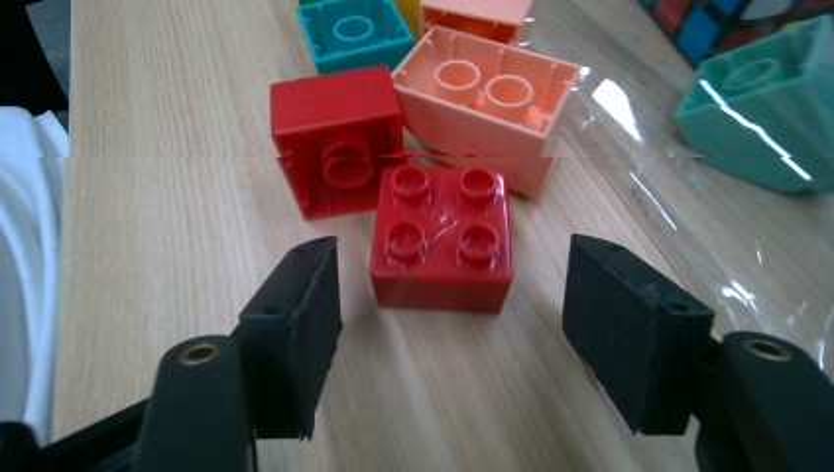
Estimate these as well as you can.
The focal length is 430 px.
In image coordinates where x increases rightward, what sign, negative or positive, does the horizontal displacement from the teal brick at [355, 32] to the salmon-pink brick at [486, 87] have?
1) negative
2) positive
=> 2)
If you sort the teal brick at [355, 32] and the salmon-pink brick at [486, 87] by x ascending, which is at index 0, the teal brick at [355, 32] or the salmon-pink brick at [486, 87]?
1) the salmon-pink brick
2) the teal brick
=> 2)
